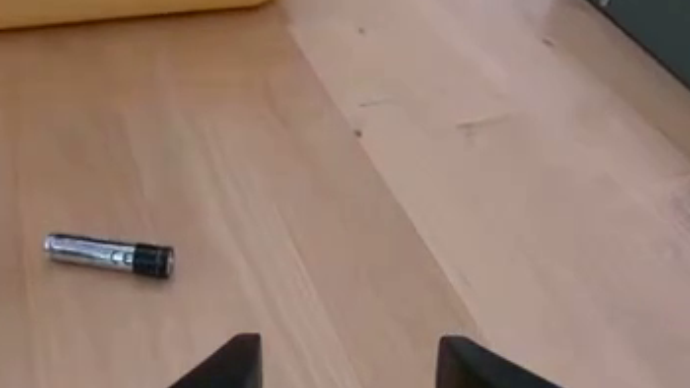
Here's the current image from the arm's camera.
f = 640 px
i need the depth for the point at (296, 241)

23 centimeters

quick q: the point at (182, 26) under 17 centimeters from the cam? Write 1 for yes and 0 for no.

0

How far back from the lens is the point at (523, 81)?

33 centimeters

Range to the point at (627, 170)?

29 centimeters

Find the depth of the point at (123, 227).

23 centimeters

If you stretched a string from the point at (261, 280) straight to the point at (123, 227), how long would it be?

6 centimeters

